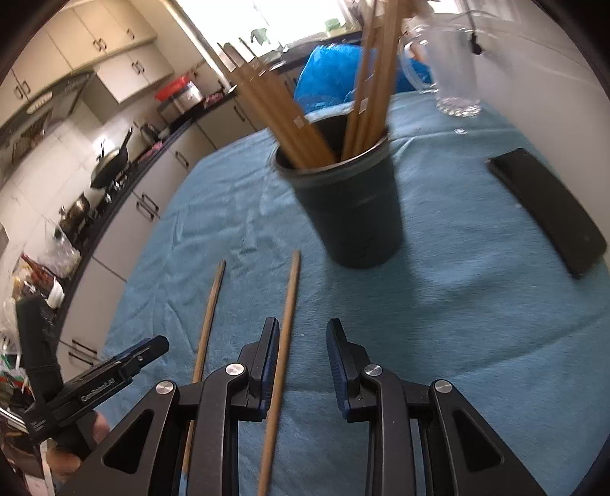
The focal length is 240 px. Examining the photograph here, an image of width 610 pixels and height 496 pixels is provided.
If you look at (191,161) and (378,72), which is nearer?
(378,72)

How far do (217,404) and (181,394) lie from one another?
0.059 feet

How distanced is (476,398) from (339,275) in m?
0.144

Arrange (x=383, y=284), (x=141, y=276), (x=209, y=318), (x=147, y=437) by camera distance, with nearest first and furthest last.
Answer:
(x=147, y=437) < (x=383, y=284) < (x=209, y=318) < (x=141, y=276)

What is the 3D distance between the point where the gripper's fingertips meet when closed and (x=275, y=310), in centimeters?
7.4

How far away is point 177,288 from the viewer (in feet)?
0.919

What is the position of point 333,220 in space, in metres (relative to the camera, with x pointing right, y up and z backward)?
(0.020, 0.027, -0.143)

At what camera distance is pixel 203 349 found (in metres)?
0.204

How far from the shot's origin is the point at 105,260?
2.483 ft

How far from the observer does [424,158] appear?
22.2cm

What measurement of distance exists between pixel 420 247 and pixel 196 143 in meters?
1.620

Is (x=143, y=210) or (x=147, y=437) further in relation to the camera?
(x=143, y=210)

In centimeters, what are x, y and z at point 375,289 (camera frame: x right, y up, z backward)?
(5.7, -2.0, -17.2)

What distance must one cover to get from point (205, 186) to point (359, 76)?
0.394 metres

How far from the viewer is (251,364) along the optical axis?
0.080 meters

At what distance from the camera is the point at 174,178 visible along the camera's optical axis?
116.5cm

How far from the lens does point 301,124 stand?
5.80 inches

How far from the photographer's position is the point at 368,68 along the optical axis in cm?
11.0

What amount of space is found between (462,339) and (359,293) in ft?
0.282

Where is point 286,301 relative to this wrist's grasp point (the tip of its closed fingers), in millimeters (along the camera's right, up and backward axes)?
(-13, 5, -66)

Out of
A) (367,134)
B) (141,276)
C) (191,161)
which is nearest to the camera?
(367,134)

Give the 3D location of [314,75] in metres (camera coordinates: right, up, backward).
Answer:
(0.040, 0.551, -0.521)

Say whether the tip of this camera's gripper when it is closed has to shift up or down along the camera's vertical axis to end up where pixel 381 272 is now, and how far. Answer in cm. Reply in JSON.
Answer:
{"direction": "up", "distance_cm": 3.0}

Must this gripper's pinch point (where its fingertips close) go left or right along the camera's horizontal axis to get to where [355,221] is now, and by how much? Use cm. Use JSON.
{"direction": "right", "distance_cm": 3.3}

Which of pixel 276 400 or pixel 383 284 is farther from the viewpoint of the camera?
pixel 383 284

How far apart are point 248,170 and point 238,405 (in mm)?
385

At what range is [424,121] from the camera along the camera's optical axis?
0.865ft
